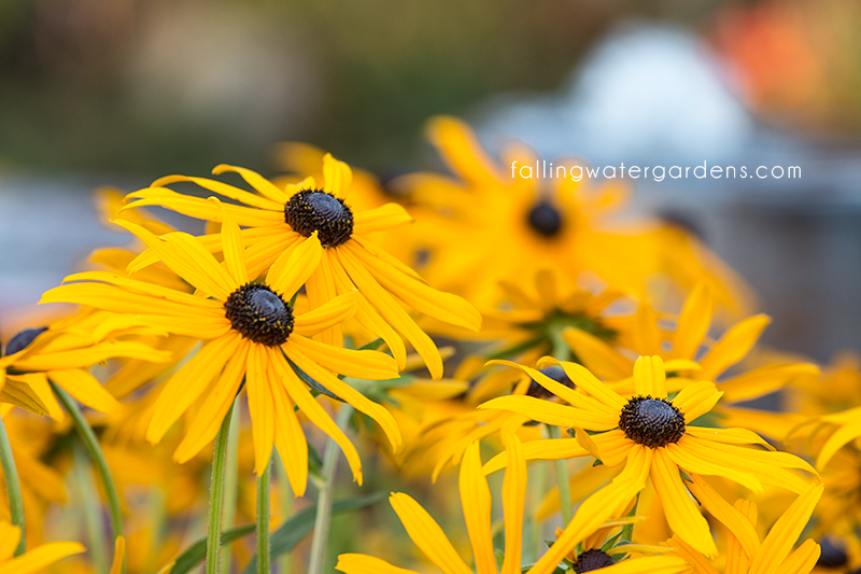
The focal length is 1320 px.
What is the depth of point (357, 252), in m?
0.318
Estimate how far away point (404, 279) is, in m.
0.317
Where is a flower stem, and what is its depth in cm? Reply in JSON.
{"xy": [96, 459], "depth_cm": 31.1}
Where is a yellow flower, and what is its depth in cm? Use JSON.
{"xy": [242, 345], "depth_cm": 28.3}
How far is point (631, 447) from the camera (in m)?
0.289
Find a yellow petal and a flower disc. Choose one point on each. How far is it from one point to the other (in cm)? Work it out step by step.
Yellow petal: pixel (259, 407), depth: about 27.6 cm
Flower disc: pixel (259, 315), depth: about 27.9 cm
Offset across the image: about 1.9 cm
Depth offset = 27.9 - 27.6 = 0.3 cm
Straight-line distance = sqrt(offset across the image^2 + depth offset^2) = sqrt(1.9^2 + 0.3^2) = 1.9 cm
